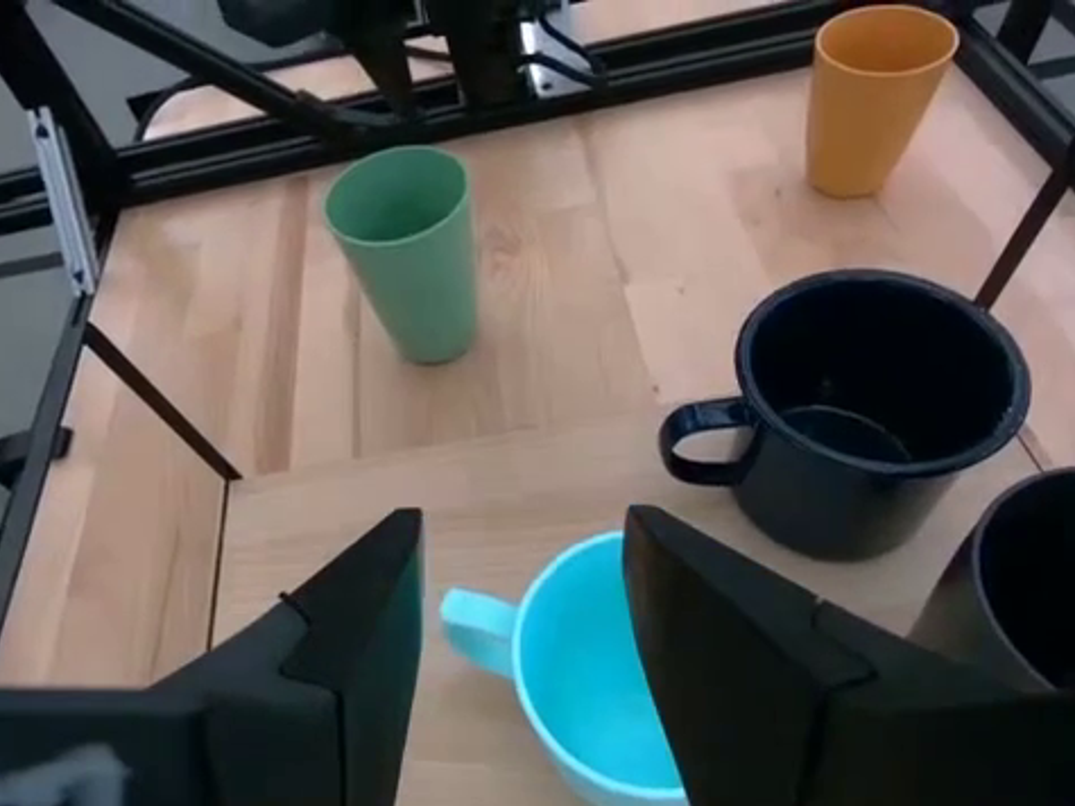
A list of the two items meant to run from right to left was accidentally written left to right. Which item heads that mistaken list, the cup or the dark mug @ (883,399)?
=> The cup.
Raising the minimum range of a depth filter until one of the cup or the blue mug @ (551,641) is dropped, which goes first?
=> The blue mug.
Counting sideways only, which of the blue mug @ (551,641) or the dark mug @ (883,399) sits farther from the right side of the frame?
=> The blue mug.
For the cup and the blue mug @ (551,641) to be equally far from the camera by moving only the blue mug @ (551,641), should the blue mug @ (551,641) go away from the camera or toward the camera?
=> Away from the camera.
